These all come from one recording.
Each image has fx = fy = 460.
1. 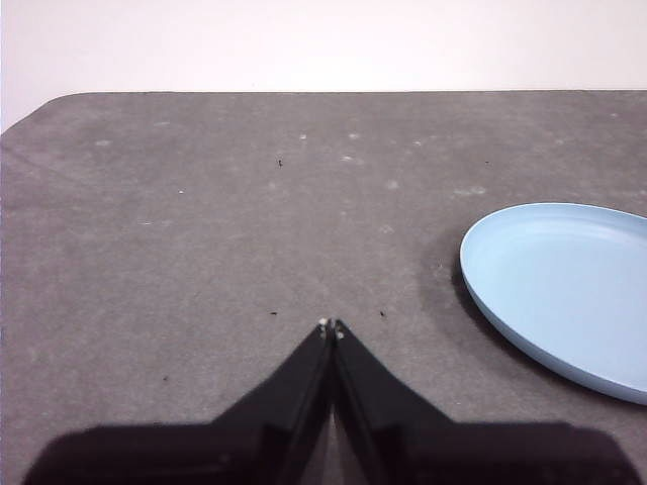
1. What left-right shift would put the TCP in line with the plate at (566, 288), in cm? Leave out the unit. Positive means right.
16.8
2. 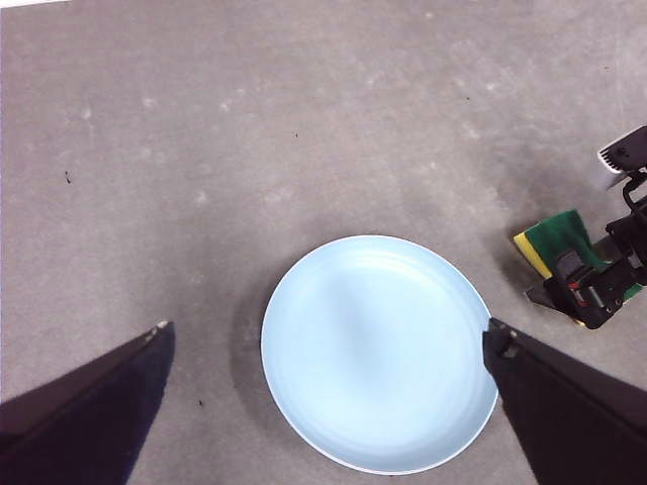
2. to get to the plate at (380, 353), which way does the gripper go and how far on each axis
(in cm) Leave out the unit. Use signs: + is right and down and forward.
(4.3, 16.1, 22.9)
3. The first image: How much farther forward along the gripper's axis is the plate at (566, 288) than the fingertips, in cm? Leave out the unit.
18.3
